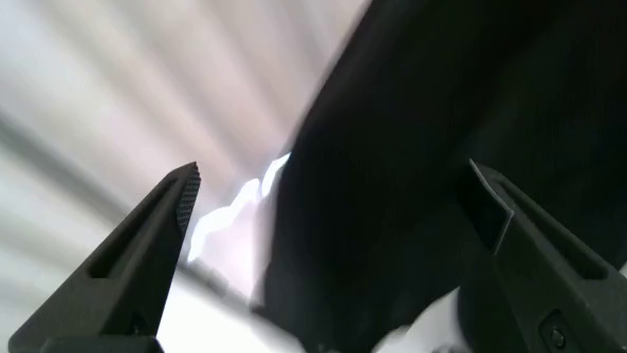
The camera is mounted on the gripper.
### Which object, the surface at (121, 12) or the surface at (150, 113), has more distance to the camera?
the surface at (150, 113)

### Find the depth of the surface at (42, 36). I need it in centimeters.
around 84.9 cm

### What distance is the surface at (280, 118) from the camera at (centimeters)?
around 141.5 cm

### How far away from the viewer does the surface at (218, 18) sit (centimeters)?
around 107.3 cm

